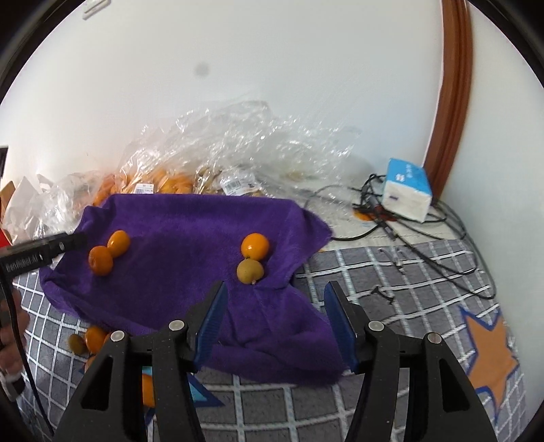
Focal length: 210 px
Q1. What distance is the checked cloth seen at (391, 272) from the camera at, in mm? Answer in a sentence.
A1. The checked cloth seen at (391, 272) sits about 233 millimetres away.

Q2. How much larger is the depth of the point at (427, 244) than that of the point at (133, 347), in mm? Tell me briefly.
A2. 215 millimetres behind.

Q3. Can you tell how far the point at (222, 407) is from the camera, in mm? Tell me briefly.
A3. 128 millimetres from the camera.

Q4. Checking: how far is the point at (133, 347) from the checked cloth seen at (391, 272), in mm? Tell me briefly.
A4. Best guess: 267 millimetres.

Q5. Tell me how far it is between the point at (427, 244) and the point at (366, 161). Use mm. Tell me briefly.
A5. About 241 millimetres.

Q6. Of the point at (366, 161) and the point at (215, 64), which has the smaller depth? Answer in a sentence.
A6. The point at (215, 64) is closest.

